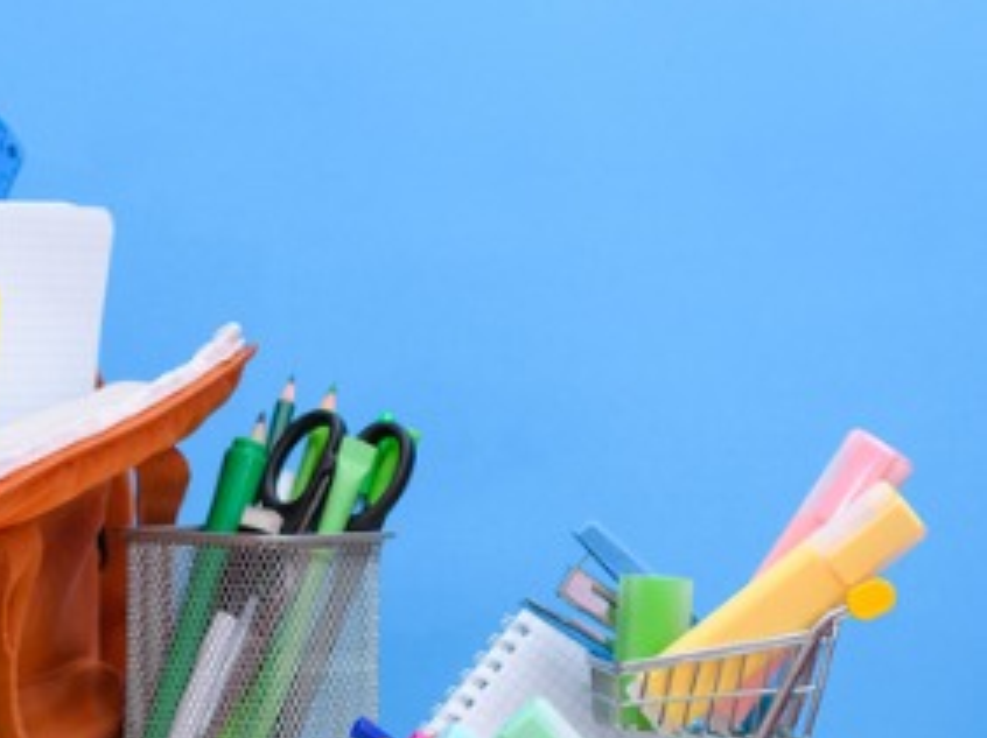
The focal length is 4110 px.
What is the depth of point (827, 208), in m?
1.995
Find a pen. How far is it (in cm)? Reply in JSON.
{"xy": [201, 599], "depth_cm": 153.1}
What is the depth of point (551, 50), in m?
2.005
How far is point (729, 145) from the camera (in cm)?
199.5
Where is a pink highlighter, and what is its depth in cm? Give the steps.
Pixel: (806, 519)
Edges: (719, 729), (873, 435)
Size in pixels = sqrt((873 - 719)^2 + (729 - 435)^2) = 332 px
Physical size: about 11.9 cm
Distance = focal length * physical size / size in pixels = 4110 * 11.9 / 332 = 147.3 cm
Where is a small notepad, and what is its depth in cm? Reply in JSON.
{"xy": [572, 701], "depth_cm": 151.0}
